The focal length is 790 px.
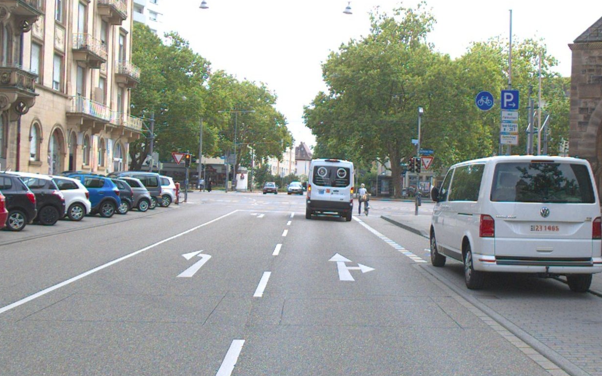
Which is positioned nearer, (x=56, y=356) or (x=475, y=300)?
(x=56, y=356)

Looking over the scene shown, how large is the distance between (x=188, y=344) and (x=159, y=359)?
67cm

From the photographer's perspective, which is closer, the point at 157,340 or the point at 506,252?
the point at 157,340

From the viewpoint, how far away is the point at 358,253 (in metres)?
18.0

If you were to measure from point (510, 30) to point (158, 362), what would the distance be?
25.7 metres

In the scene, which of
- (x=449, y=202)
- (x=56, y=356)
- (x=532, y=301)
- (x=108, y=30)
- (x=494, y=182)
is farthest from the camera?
(x=108, y=30)

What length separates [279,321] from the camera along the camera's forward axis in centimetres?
898

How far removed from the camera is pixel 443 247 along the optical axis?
48.0 ft

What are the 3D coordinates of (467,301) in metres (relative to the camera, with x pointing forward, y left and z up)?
(10.75, -2.27, -1.47)

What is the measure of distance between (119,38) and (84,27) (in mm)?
8239

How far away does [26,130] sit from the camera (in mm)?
38609

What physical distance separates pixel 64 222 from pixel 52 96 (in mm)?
17026

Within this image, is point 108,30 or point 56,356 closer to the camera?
point 56,356

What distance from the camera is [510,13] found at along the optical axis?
97.4ft

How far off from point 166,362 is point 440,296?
5.16 metres

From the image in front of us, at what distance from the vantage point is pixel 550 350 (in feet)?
24.5

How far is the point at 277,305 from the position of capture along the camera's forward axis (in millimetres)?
10125

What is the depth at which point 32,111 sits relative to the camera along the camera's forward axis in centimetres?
3948

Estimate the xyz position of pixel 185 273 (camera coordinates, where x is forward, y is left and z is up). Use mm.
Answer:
(13248, 1918, -1354)

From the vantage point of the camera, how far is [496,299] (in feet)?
35.8

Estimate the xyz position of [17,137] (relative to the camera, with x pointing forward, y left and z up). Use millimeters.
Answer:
(37591, 13291, 2278)

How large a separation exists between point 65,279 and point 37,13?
2722 cm

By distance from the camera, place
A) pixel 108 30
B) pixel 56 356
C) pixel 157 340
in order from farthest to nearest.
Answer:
pixel 108 30, pixel 157 340, pixel 56 356
